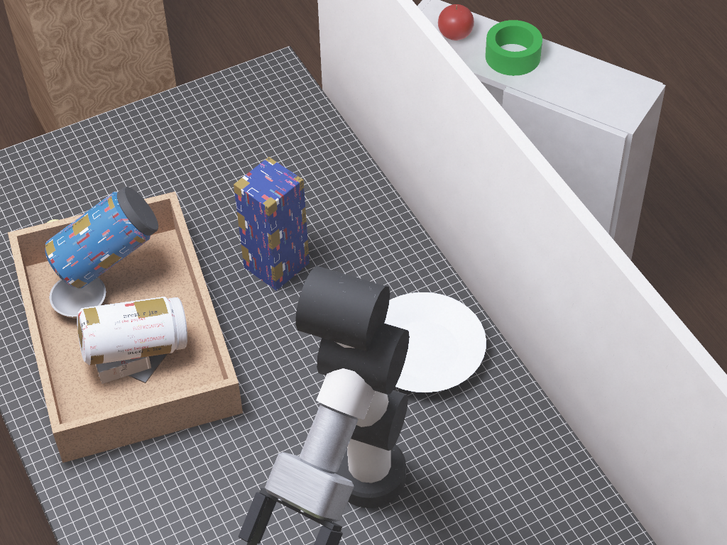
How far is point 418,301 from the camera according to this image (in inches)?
85.60

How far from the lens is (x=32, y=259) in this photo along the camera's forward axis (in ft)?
7.36

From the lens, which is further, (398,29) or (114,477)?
(398,29)

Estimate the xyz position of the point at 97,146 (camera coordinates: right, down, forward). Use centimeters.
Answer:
(-44.2, -20.9, 241.6)

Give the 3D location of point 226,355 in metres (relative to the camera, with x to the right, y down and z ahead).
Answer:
(-0.192, 0.117, 2.046)

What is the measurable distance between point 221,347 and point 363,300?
53.1 cm

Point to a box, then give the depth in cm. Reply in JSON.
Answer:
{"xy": [272, 223], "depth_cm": 209.8}

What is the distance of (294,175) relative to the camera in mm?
2105

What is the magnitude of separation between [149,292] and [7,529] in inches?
40.20

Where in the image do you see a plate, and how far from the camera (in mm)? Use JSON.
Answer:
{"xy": [436, 340], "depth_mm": 2145}

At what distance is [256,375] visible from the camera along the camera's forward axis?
6.942 ft

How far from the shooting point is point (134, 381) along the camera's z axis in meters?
2.11

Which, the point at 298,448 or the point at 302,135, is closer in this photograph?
the point at 298,448

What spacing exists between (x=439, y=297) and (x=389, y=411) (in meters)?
0.37

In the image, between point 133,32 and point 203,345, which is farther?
point 133,32

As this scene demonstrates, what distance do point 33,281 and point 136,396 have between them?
0.28 metres

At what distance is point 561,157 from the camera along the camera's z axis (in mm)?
2886

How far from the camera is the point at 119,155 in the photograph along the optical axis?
2.40 m

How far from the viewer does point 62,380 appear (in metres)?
2.11
